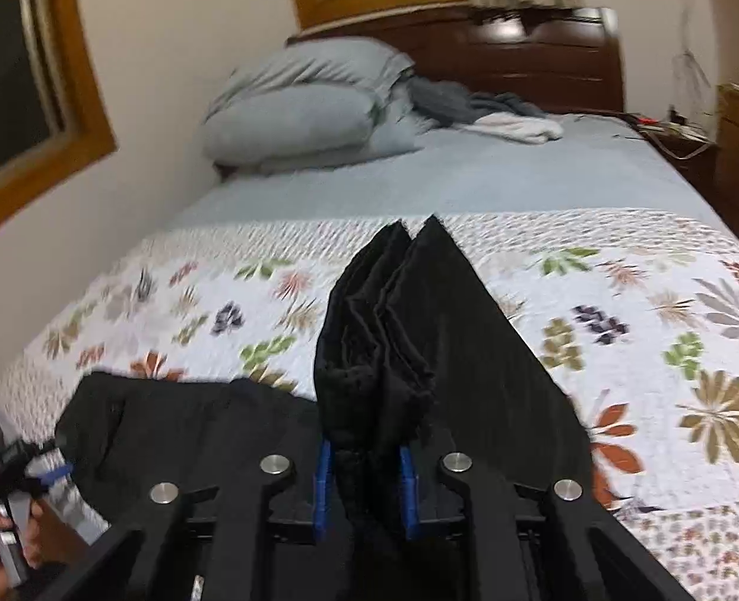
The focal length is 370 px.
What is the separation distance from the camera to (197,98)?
178.8 centimetres

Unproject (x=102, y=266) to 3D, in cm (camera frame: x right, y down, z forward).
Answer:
(-124.6, -16.0, 136.6)

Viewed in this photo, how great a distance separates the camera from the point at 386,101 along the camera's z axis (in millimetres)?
1132

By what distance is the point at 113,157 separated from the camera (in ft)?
4.429

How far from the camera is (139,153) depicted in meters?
1.497

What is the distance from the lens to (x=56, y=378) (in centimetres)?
53.2

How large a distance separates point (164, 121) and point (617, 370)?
2173 millimetres

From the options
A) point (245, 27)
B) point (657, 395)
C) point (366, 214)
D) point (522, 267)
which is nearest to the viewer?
point (657, 395)

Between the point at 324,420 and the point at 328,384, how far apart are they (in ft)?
0.034

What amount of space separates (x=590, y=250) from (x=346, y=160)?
0.898 m

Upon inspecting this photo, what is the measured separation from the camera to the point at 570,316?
18.17 inches

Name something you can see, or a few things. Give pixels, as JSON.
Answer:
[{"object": "pants", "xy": [393, 347]}, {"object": "quilt", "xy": [678, 347]}]

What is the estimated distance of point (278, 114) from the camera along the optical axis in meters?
1.126

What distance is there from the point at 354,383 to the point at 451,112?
1.468 meters

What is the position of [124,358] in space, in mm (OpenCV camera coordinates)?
(-460, 110, 567)

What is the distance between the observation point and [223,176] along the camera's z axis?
206.8cm

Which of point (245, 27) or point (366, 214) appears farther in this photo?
point (245, 27)
